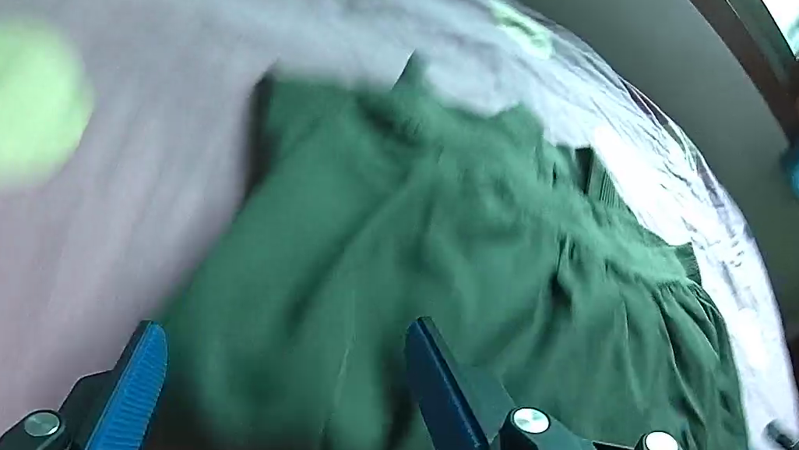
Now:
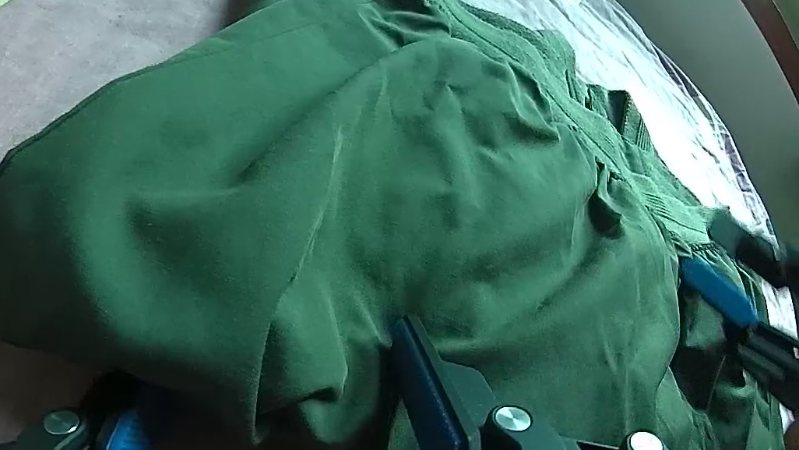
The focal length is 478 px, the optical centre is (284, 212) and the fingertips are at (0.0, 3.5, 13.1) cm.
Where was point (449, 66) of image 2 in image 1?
[434, 195]
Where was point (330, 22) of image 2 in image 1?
[340, 160]
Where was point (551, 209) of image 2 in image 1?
[519, 298]
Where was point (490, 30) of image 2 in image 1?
[465, 137]
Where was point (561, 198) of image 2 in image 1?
[527, 285]
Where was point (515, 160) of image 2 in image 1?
[490, 262]
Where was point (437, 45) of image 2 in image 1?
[423, 180]
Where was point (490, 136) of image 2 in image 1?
[470, 245]
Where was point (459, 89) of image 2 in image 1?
[444, 210]
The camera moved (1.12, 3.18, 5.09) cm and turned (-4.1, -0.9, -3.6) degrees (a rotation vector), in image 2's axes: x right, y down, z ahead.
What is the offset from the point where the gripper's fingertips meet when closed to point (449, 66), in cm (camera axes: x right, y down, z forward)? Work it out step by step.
Match in image 1: (434, 195)
Lens distortion: too large to triangulate
Depth by eye ~ 15.7 cm
Right of the camera ~ 5.9 cm
Down from the camera ~ -5.2 cm
Offset = (right, down, depth) - fingertips = (5.9, -5.2, 15.7) - (0.0, 3.5, 13.1) = (5.9, -8.7, 2.6) cm
Is that point where the fingertips would close? no
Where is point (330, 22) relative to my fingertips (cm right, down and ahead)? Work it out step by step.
Match in image 1: (340, 160)
Lens distortion: too large to triangulate
Depth by eye ~ 15.3 cm
Right of the camera ~ 1.6 cm
Down from the camera ~ -6.5 cm
Offset = (right, down, depth) - fingertips = (1.6, -6.5, 15.3) - (0.0, 3.5, 13.1) = (1.6, -10.0, 2.2) cm
Is that point where the fingertips would close? no
